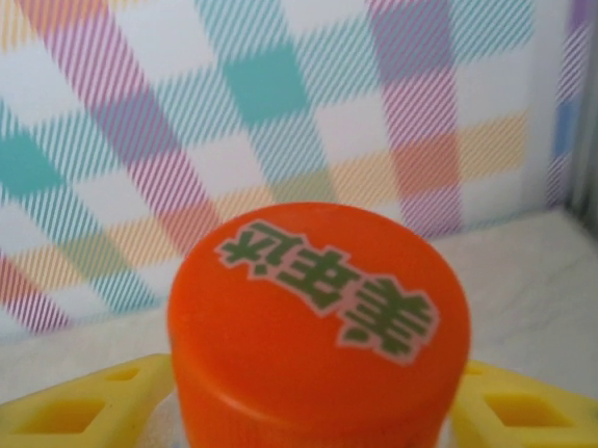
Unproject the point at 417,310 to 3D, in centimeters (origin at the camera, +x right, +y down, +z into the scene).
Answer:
(1.8, 1.3, 6.4)

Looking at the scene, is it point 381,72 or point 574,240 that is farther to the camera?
point 574,240

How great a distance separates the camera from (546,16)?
1.503 ft

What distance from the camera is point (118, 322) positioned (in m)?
0.687

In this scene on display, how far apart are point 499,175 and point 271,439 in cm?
62.0

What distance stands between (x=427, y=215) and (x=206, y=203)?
1.090 feet

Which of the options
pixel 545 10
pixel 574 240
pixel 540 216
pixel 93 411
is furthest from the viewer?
pixel 540 216

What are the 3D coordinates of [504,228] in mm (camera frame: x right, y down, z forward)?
(306, 6, 615)

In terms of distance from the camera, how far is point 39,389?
2.048ft

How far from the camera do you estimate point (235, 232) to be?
0.249 ft

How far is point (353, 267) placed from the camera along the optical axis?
6.9cm

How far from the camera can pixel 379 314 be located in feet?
0.204

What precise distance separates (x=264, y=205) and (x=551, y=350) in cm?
39.6

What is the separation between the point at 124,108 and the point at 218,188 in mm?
160

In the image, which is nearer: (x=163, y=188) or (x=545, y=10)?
(x=545, y=10)

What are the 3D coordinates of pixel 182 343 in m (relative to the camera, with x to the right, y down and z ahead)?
(-0.017, 0.017, 0.059)

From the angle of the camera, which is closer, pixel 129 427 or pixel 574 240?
pixel 129 427

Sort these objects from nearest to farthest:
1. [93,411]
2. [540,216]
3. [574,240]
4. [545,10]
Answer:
[93,411] < [545,10] < [574,240] < [540,216]

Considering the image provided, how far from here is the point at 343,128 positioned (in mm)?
527

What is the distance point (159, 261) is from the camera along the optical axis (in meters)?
0.652

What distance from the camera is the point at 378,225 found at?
0.078 meters

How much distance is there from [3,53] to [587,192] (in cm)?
76.0

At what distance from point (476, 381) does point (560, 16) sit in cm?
53.1
